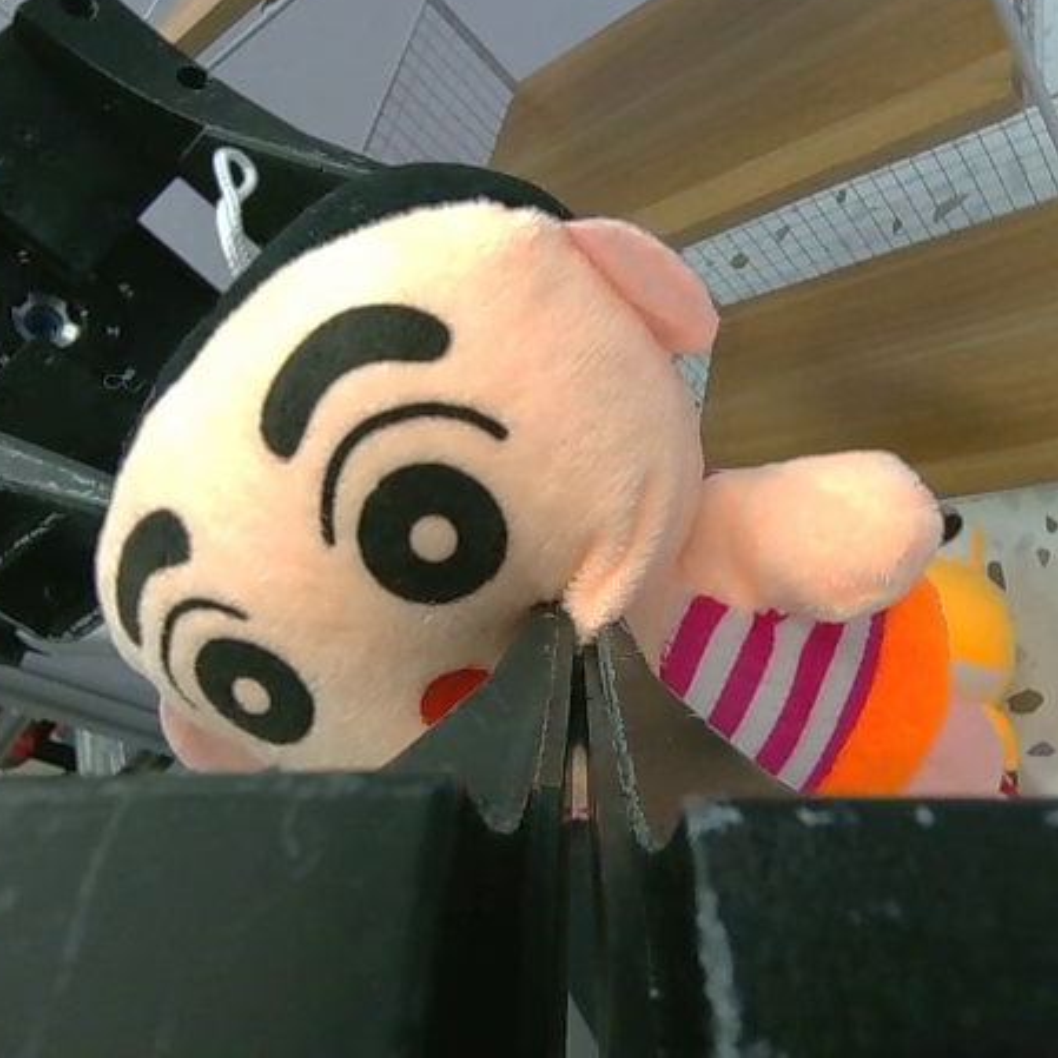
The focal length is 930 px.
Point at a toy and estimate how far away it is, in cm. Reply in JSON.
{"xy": [425, 432], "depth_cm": 12.3}
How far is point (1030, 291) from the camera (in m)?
0.532
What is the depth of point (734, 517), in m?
0.136
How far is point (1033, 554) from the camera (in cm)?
47.6
